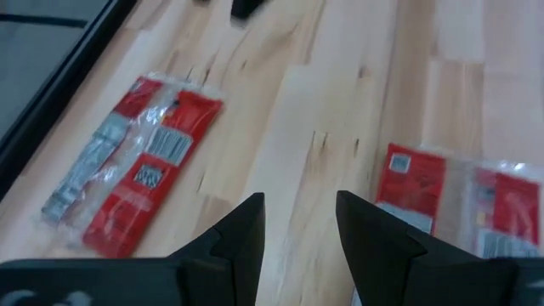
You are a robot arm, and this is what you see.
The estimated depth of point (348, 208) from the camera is 9.1 centimetres.
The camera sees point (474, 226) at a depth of 17.6 centimetres.
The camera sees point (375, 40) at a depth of 27.4 centimetres.
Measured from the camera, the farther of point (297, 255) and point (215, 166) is point (215, 166).
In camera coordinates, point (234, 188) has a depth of 23.0 centimetres.
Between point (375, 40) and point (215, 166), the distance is 19.9 centimetres.
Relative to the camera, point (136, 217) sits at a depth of 21.6 centimetres.
